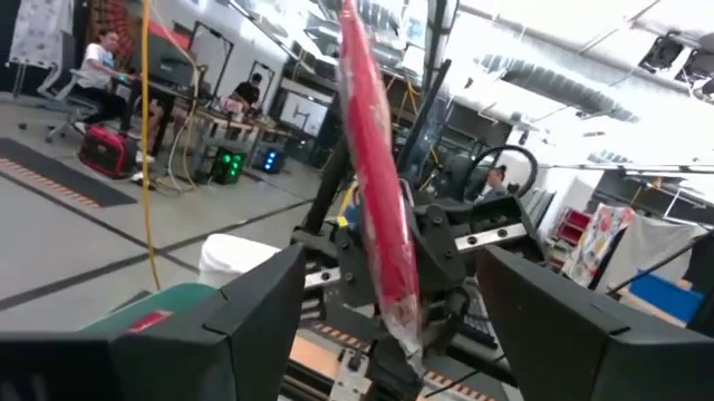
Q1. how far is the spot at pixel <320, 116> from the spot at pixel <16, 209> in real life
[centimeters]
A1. about 368.9 centimeters

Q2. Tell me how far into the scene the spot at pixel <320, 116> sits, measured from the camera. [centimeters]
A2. about 533.4 centimeters

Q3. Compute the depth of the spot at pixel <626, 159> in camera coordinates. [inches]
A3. about 172.2 inches

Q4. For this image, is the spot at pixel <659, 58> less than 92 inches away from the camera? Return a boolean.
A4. false

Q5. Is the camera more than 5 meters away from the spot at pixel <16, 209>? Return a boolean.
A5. false

